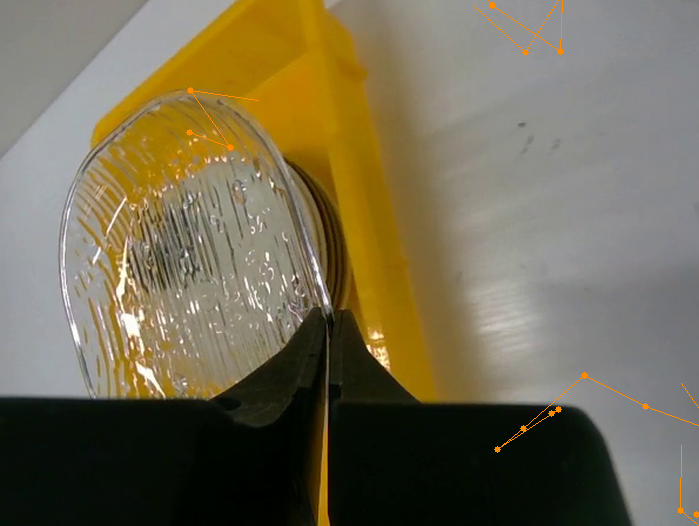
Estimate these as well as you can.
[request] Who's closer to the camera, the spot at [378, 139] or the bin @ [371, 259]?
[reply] the bin @ [371, 259]
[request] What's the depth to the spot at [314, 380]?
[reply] 0.089 m
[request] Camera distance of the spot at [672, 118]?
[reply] 0.209 m
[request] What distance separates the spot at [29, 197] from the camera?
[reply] 0.610 m
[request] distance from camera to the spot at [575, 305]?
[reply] 0.230 m
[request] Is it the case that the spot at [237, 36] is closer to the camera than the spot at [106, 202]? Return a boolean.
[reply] false
